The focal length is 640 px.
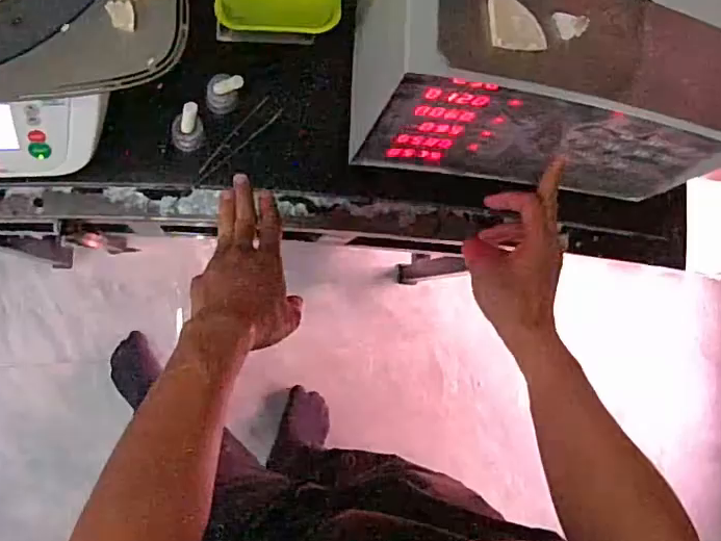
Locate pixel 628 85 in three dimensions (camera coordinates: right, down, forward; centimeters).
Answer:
(19.9, -14.5, 44.0)

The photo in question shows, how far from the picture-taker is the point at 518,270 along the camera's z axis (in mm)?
522

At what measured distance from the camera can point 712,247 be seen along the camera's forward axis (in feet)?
4.83

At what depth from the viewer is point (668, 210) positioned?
26.57 inches

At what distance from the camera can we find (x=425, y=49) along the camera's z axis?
41.5cm

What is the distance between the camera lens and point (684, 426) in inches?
59.28

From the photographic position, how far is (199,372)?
418 millimetres

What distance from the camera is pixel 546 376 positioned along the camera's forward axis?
19.20 inches

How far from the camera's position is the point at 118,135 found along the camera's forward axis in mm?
582

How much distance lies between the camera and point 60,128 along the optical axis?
484mm
